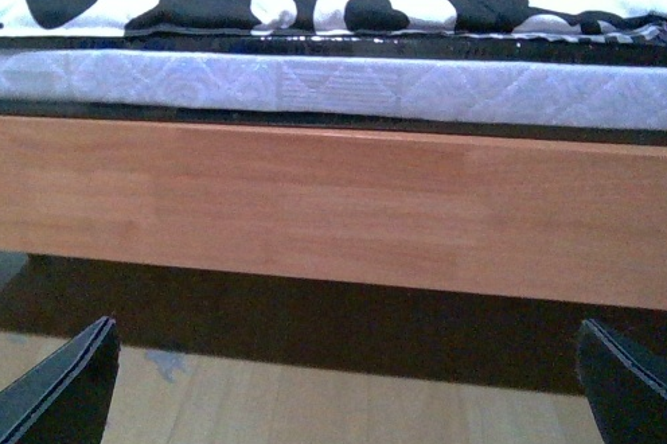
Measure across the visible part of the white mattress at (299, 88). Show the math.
Actual span ≈ 4.9 cm
Edges: (299, 110), (301, 56)
Span in the image = √((301 - 299)² + (110 - 56)²) = 54 px
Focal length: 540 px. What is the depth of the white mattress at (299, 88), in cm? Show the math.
Depth = focal length × actual span / span in the image = 540 × 4.9 / 54 = 49.0 cm
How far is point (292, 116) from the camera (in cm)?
52.2
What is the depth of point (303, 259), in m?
0.568
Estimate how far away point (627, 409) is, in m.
0.086
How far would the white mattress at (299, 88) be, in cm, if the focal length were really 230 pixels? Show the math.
Depth = focal length × actual span / span in the image = 230 × 4.9 / 54 = 20.9 cm
